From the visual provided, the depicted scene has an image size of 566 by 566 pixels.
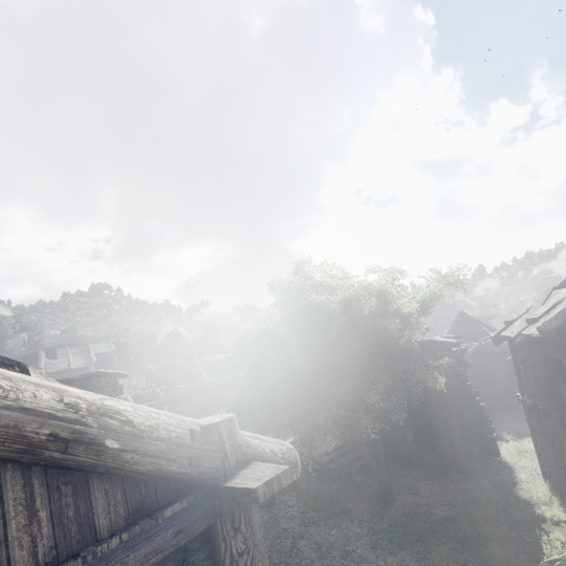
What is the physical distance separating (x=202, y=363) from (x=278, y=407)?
37898mm

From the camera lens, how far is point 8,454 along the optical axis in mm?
2295

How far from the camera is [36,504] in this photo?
2.39 metres

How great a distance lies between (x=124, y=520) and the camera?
272 cm

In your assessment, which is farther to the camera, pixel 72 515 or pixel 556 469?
pixel 556 469

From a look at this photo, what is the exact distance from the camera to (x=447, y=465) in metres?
17.7

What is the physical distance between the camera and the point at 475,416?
64.1 feet

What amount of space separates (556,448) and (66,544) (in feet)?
53.3

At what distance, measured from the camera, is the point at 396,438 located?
2009 cm

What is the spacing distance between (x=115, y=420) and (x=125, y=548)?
0.88 metres

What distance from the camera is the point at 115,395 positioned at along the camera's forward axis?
15246 millimetres

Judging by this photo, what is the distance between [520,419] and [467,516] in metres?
16.8

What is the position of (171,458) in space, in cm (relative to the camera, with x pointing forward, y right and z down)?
(293, -92, 147)

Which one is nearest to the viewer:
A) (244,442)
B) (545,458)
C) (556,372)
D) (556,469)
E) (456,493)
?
(244,442)

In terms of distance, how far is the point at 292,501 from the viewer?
16523 millimetres

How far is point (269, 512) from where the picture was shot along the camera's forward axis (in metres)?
15.5

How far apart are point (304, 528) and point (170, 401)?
19.9 meters

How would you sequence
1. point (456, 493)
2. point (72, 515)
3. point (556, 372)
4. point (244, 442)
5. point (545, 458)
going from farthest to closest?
1. point (456, 493)
2. point (545, 458)
3. point (556, 372)
4. point (244, 442)
5. point (72, 515)

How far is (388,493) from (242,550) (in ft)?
48.6

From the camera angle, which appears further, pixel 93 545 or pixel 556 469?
pixel 556 469

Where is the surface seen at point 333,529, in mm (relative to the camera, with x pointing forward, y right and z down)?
(13461, 2060, 9712)

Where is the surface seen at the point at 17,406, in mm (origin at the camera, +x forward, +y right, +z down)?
(2326, -1715, 799)

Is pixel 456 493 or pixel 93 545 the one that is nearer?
pixel 93 545
